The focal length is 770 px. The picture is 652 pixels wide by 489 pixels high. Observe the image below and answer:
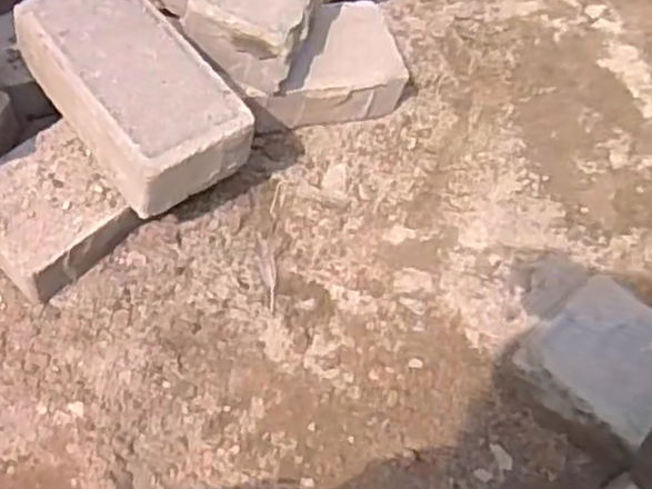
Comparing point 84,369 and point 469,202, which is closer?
point 84,369

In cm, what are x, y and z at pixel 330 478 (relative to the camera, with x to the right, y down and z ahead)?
(-0.1, 17.4, 60.0)

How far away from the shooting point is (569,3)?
0.861 metres

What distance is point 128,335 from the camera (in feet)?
1.982

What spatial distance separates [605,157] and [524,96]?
9.4cm

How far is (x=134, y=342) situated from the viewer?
1.980 ft

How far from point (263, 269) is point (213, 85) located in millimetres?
166

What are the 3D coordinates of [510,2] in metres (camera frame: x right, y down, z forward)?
(0.189, -0.258, 0.851)

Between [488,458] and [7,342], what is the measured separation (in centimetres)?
37.7

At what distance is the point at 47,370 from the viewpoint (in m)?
0.576

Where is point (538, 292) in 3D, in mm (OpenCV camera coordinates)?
(172, 39, 698)

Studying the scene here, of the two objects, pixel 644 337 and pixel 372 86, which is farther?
pixel 372 86

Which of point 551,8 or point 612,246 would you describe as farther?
point 551,8

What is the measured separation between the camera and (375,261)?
69.3cm

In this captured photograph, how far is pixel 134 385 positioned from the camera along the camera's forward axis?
1.937 ft

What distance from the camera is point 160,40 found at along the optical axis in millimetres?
601

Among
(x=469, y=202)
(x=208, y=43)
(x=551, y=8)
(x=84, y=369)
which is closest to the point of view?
(x=84, y=369)

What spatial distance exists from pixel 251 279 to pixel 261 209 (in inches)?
2.63

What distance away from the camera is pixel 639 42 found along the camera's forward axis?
0.850 meters

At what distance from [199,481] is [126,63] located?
1.073 feet

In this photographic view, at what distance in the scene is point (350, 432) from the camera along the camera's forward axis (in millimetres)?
617

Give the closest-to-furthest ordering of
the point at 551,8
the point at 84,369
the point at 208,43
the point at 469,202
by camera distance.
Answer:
the point at 84,369, the point at 208,43, the point at 469,202, the point at 551,8

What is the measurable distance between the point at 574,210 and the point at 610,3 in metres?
0.260
